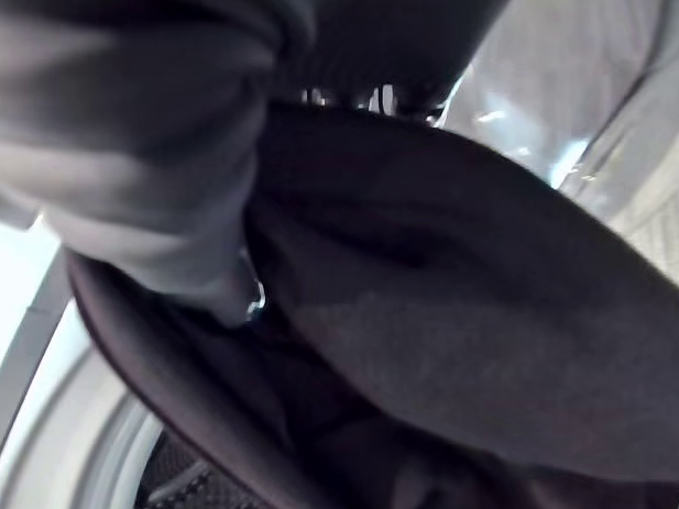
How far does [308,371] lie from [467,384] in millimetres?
45

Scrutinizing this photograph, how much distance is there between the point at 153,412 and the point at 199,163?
0.065 meters

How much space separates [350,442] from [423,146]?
8.9 centimetres

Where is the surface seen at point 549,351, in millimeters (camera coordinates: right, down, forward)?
(58, 27, 95)

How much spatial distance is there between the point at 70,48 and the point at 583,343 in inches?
4.97

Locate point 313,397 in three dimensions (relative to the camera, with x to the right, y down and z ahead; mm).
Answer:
(-8, 42, 99)

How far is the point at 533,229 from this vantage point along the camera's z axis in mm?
97

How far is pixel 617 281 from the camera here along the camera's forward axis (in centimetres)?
9.7

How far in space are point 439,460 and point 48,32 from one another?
13.4 cm

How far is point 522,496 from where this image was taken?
0.371ft

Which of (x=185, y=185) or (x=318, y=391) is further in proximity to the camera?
(x=318, y=391)

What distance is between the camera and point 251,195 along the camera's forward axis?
90mm

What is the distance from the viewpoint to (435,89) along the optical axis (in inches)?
4.18

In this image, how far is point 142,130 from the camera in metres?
0.053

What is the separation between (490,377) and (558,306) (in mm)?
28

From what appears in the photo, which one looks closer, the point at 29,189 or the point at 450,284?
the point at 29,189

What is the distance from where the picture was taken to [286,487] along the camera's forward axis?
0.085m

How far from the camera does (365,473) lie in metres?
0.100

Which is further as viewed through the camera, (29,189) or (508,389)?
(508,389)

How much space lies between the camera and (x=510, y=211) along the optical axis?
0.097 m

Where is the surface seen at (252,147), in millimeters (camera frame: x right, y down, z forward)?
(-17, -21, 68)
